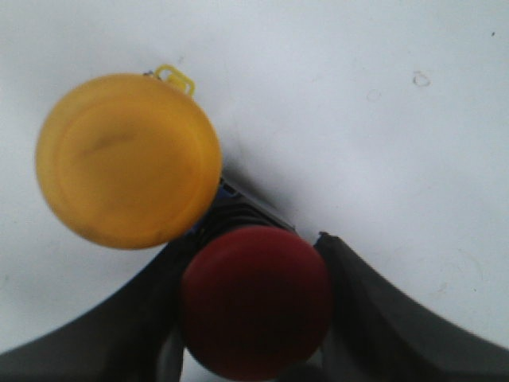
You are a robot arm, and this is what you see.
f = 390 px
To grasp the yellow button located at (128, 159), what opening width is needed? Tell me briefly.
Answer: Around 38 millimetres, I'd say.
Let me know the depth of the red button located at (256, 301). Answer in a sentence.
Answer: I'd say 94 millimetres.
